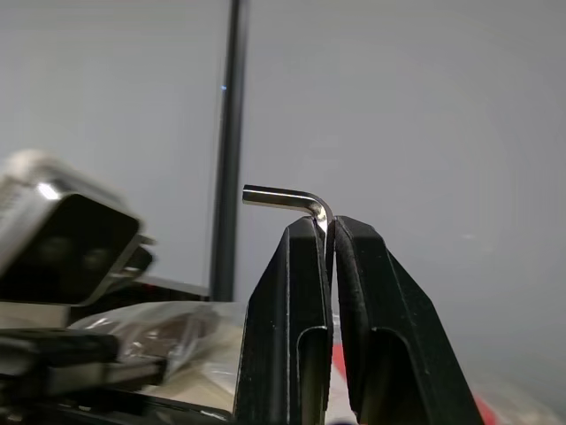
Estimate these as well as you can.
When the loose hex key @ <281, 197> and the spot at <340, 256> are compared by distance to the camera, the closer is the spot at <340, 256>.
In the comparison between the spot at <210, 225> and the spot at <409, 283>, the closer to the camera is the spot at <409, 283>.
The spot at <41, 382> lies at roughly 112 mm from the camera.
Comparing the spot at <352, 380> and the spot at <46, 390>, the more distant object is the spot at <46, 390>.
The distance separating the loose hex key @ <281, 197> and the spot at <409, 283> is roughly 47 mm.
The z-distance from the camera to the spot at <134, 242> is 140 mm.
